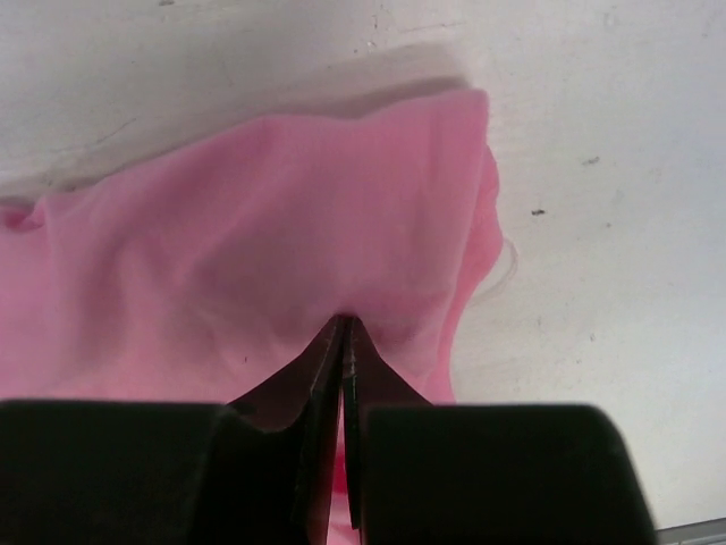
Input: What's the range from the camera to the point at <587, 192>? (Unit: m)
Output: 0.144 m
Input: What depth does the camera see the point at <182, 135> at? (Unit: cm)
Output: 11.7 cm
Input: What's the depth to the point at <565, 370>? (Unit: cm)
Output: 20.0 cm
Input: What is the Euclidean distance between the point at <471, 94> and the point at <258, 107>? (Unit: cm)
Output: 5.6 cm
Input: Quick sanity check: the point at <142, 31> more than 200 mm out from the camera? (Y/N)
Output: N
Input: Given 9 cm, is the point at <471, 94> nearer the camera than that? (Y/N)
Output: N
